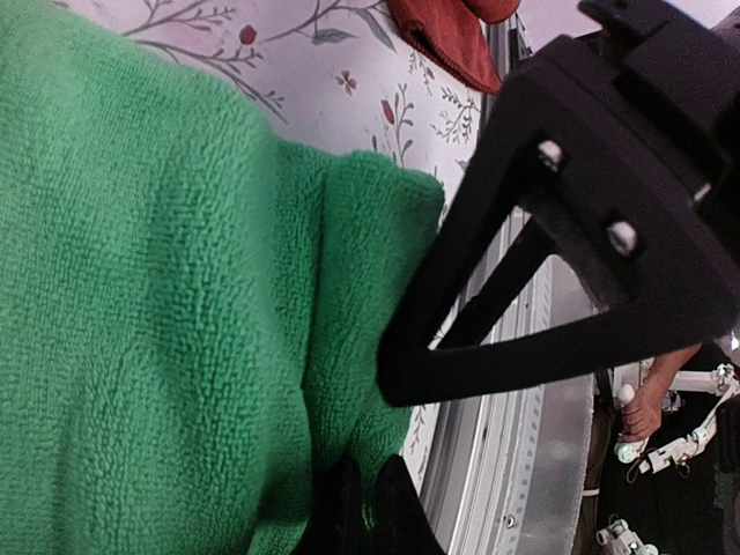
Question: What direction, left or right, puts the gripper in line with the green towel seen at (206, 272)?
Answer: left

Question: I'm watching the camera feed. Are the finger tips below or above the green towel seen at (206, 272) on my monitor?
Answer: below

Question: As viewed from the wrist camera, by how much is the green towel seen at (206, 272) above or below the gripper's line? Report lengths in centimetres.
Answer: 6.1 up

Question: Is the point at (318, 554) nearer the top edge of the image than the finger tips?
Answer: no

